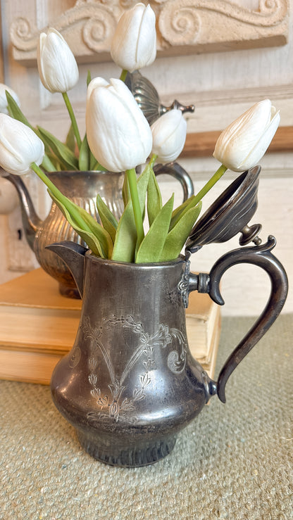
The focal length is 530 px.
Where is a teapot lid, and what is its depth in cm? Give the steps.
Position in the image: (229, 214)
Endpoints: (194, 252), (260, 167)
Apparent span = √((260 - 194)² + (252 - 167)²) = 108 px
True span ≈ 7.2 cm
Distance = focal length × true span / apparent span = 530 × 7.2 / 108 = 35.3 cm
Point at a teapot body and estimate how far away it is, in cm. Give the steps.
Position in the image: (131, 364)
Endpoints: (127, 466), (133, 265)
Apparent span = √((133 - 127)² + (466 - 265)²) = 201 px
True span ≈ 13.8 cm
Distance = focal length × true span / apparent span = 530 × 13.8 / 201 = 36.4 cm
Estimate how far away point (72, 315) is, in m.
0.500
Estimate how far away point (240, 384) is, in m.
0.512
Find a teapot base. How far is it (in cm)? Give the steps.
Position in the image: (125, 451)
Endpoints: (82, 447), (170, 452)
Apparent span = √((170 - 82)² + (452 - 447)²) = 88 px
True span ≈ 6.4 cm
Distance = focal length × true span / apparent span = 530 × 6.4 / 88 = 38.5 cm
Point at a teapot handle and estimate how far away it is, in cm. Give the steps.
Position in the image: (270, 308)
Endpoints: (224, 401), (270, 235)
Apparent span = √((270 - 224)² + (401 - 235)²) = 172 px
True span ≈ 12.3 cm
Distance = focal length × true span / apparent span = 530 × 12.3 / 172 = 37.9 cm
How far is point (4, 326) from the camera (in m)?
0.509
